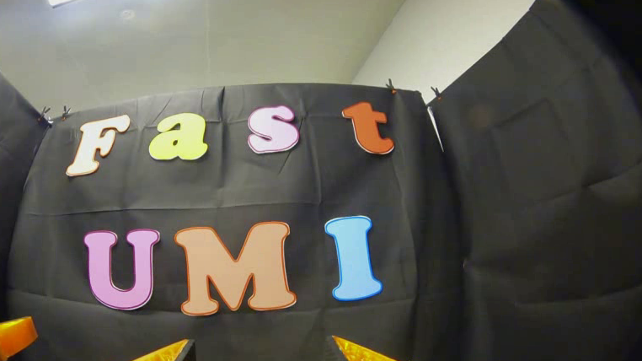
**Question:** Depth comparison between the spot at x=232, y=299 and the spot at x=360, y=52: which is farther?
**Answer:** The spot at x=360, y=52 lies farther out.

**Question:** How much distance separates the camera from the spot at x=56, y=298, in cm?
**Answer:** That's 50.8 cm.

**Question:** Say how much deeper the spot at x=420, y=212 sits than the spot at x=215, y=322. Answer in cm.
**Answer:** It's 34.6 cm farther away.

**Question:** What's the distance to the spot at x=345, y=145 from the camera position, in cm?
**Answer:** Around 107.5 cm.

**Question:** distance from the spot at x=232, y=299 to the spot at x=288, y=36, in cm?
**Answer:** About 218.6 cm, straight-line.

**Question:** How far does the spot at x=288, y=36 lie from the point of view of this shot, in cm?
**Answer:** That's 200.8 cm.

